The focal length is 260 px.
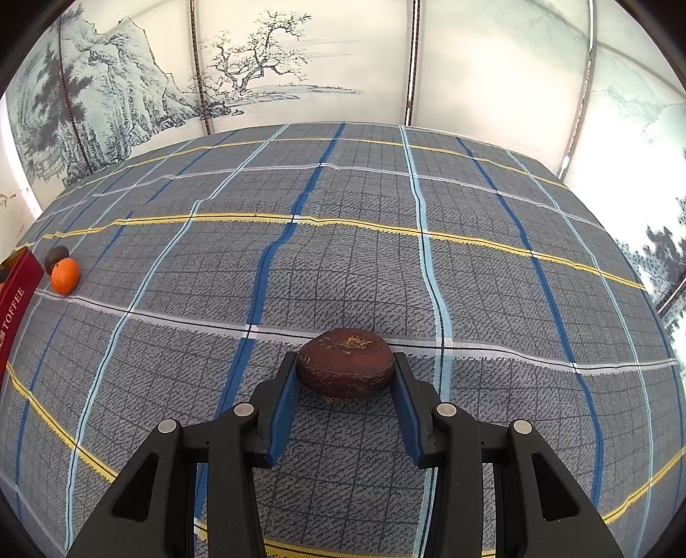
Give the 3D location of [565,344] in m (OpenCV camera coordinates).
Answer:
(0.151, 0.036, 0.130)

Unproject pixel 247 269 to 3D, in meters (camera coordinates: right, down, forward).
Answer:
(-0.065, -0.014, 0.170)

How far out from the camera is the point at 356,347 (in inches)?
4.33

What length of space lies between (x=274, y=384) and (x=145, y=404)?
0.302 ft

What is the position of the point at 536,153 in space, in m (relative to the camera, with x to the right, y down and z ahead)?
(0.512, -0.365, 0.493)

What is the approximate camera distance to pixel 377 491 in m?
0.088

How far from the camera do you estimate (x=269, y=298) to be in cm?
15.4

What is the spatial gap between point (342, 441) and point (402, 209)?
0.606 ft

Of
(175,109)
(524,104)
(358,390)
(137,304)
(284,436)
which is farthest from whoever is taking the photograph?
(175,109)

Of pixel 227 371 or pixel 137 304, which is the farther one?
pixel 137 304

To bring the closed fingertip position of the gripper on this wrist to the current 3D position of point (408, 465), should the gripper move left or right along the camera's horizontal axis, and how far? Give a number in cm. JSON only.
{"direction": "right", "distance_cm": 2.8}

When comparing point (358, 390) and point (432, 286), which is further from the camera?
point (432, 286)

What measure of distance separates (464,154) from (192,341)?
40.7 centimetres

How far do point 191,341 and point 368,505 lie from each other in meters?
0.127

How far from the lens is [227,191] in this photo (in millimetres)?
245

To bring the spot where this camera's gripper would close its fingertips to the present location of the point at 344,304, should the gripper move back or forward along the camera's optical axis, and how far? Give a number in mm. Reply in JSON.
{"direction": "forward", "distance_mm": 23}

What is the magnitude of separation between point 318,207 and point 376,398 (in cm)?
16.1

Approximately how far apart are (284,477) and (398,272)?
135 mm

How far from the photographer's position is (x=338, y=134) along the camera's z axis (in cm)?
35.7

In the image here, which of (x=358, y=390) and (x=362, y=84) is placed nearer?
(x=358, y=390)

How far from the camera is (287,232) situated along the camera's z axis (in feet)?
0.640

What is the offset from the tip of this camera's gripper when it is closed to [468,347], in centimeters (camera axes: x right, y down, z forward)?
(6.8, -0.5, 0.4)

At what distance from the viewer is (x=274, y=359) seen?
0.129 meters

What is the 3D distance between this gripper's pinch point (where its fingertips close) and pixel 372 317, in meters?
0.031

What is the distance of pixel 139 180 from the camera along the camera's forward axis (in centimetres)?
30.6

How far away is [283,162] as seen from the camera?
28.6cm

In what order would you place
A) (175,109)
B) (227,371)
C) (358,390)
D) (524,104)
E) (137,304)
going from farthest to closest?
(175,109), (524,104), (137,304), (227,371), (358,390)
